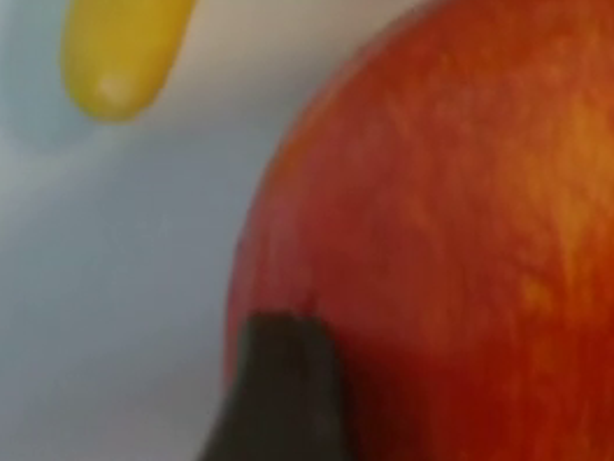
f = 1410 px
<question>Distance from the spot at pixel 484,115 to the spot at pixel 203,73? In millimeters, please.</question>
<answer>My estimate is 83 mm.</answer>
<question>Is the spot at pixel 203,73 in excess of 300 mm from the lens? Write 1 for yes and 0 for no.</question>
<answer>0</answer>
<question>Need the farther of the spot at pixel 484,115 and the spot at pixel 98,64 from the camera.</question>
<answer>The spot at pixel 98,64 is farther.</answer>
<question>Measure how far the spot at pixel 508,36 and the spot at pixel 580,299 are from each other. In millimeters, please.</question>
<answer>Close to 21 mm.</answer>
